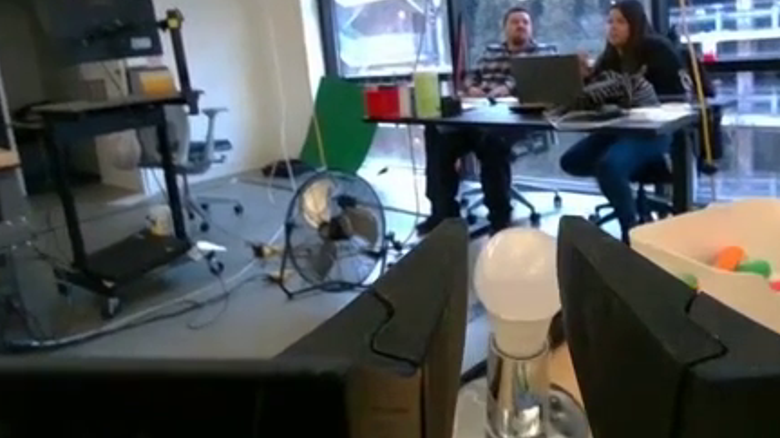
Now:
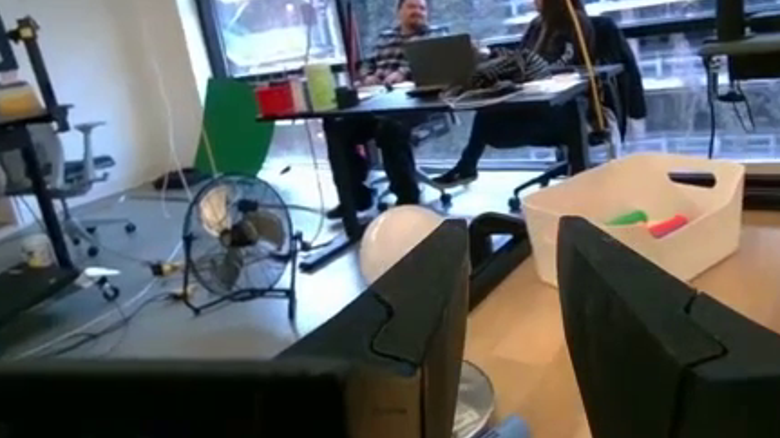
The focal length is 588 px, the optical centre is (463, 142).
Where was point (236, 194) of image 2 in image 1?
[336, 189]
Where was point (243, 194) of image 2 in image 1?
[343, 190]
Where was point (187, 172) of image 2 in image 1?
[294, 163]
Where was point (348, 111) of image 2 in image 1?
[450, 120]
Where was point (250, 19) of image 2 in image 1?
[364, 23]
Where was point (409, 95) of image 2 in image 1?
[512, 110]
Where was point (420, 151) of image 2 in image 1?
[516, 167]
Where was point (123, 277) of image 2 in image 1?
[228, 254]
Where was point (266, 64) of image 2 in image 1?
[375, 67]
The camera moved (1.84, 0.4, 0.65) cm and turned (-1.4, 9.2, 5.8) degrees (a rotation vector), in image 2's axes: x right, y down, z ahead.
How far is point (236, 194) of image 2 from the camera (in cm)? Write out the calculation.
Match in image 1: (336, 189)
Lens distortion: small
Corrected for the turn = (336, 189) rotated by (1.4, -9.2, -5.8) degrees = (238, 195)
Parallax in x = 238 − 236 = 2 px, too small to triangulate
Estimated depth ≈ 261.8 cm
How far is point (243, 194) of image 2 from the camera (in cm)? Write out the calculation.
Match in image 1: (343, 190)
Lens distortion: small
Corrected for the turn = (343, 190) rotated by (1.4, -9.2, -5.8) degrees = (246, 195)
Parallax in x = 246 − 243 = 3 px, too small to triangulate
Estimated depth ≈ 262.8 cm
